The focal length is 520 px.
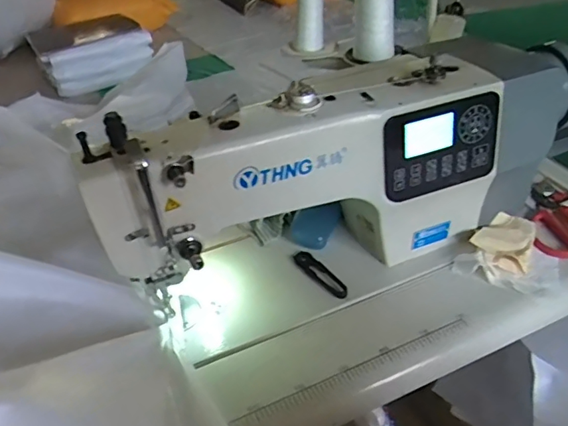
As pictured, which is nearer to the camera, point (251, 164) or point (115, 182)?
point (115, 182)

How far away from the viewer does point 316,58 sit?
3.369ft

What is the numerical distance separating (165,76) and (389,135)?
1679 millimetres

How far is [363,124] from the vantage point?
545 mm

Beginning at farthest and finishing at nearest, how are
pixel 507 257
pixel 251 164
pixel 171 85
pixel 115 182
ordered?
pixel 171 85 > pixel 507 257 > pixel 251 164 > pixel 115 182

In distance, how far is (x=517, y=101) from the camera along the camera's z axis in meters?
0.746

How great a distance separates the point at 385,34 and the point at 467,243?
446mm

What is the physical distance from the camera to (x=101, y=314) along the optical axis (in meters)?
0.615

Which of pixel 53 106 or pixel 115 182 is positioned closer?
pixel 115 182

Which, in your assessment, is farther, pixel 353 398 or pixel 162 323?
pixel 162 323

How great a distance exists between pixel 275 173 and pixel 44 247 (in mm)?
378

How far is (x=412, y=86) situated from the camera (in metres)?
0.573

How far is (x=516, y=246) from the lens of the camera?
66.0 cm

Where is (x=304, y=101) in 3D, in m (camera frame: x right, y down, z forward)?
(0.022, -0.117, 0.548)

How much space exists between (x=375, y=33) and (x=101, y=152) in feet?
2.024

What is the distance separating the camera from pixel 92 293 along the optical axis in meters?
0.627

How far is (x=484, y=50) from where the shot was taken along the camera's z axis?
73.4 cm

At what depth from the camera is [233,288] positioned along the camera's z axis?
702 millimetres

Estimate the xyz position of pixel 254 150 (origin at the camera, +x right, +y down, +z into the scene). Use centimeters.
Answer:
(-2.9, -6.1, 51.7)

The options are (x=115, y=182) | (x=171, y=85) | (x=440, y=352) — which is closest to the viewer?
(x=115, y=182)

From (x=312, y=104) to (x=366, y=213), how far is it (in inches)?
6.41

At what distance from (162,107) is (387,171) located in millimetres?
1670

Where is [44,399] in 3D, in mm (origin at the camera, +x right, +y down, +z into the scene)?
(-207, 161, 460)
